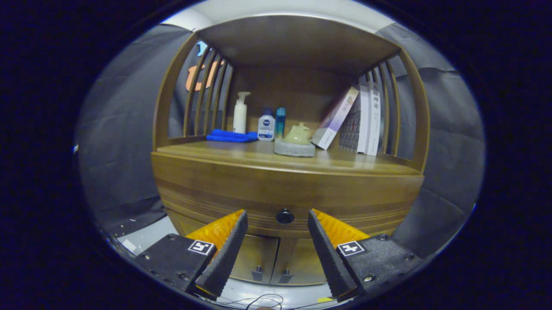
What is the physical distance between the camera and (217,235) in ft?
0.293

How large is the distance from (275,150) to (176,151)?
7.15 inches

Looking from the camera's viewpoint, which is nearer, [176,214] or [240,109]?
[176,214]

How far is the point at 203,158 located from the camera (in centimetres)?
18.7

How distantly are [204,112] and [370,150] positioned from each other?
20.19 inches

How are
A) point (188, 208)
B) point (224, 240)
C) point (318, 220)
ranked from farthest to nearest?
point (188, 208) → point (318, 220) → point (224, 240)

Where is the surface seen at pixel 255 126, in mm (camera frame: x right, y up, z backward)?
(-96, 151, -520)

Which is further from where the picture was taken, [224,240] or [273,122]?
[273,122]

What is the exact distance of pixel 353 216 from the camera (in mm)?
185

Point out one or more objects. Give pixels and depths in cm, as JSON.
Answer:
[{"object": "pale green teapot", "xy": [297, 133], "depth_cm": 24.2}, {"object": "closed brown wooden drawer", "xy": [241, 196], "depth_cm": 18.5}, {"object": "white pump bottle", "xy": [240, 113], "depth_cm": 43.3}, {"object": "folded blue cloth", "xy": [230, 136], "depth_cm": 38.4}]

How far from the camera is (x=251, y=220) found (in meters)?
0.193

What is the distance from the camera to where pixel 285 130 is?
516mm

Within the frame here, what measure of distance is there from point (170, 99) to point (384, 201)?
457 mm

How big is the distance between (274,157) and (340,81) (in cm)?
50.9

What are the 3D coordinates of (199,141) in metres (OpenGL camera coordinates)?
(-0.217, 0.058, -0.331)

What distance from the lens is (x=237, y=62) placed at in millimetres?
395

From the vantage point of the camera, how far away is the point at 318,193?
0.178 metres

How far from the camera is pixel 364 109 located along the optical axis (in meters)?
0.330
